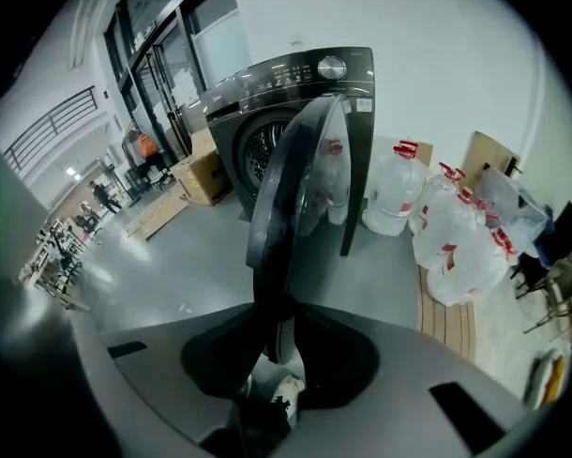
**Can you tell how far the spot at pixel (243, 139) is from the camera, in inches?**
17.4 in

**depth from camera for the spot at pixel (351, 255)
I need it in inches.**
27.5 in

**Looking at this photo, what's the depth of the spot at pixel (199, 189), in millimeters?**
1147 mm

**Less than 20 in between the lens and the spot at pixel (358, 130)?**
yes

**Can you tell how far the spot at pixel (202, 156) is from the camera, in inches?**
41.8 in

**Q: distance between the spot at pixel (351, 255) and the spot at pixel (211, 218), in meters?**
1.115 m

